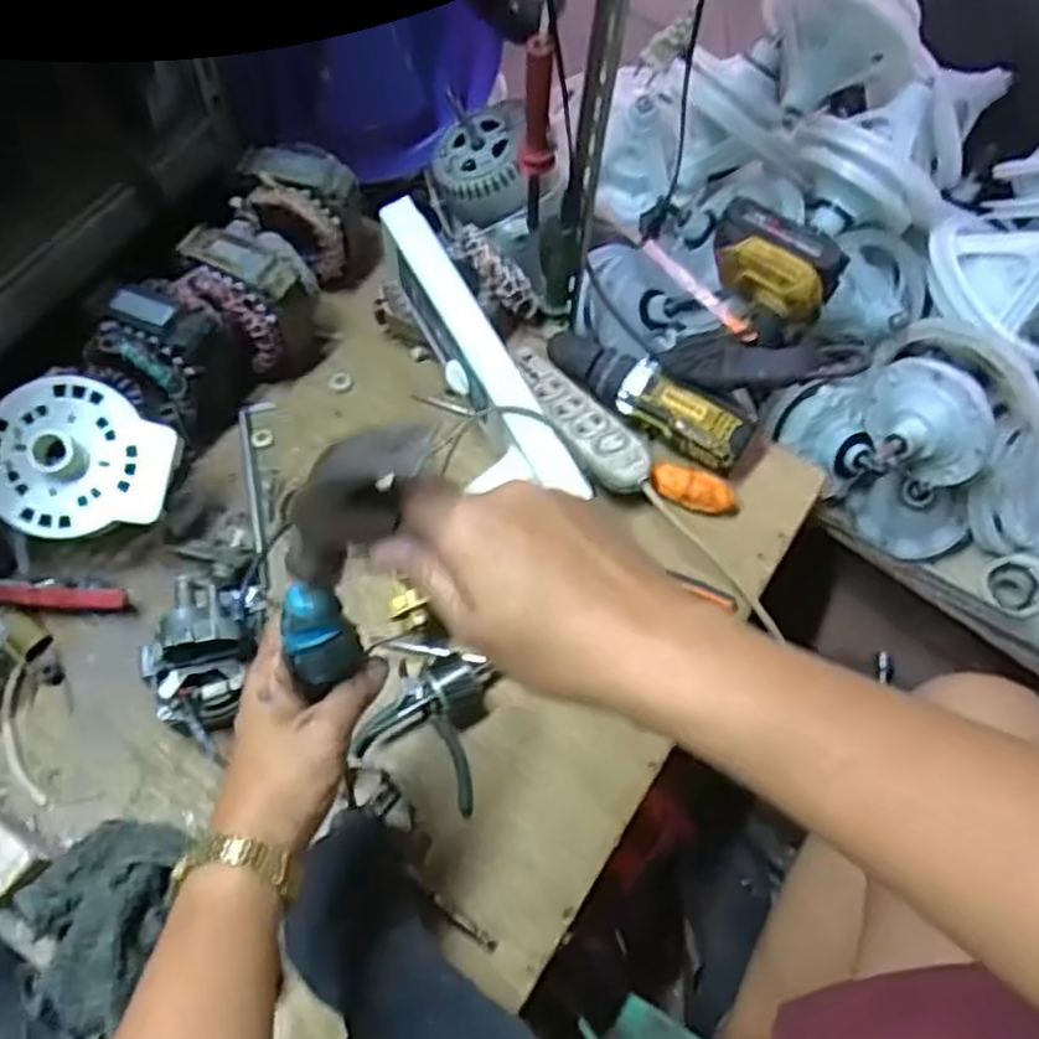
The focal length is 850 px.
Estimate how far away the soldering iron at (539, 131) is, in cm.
66.7
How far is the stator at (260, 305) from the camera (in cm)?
74.3
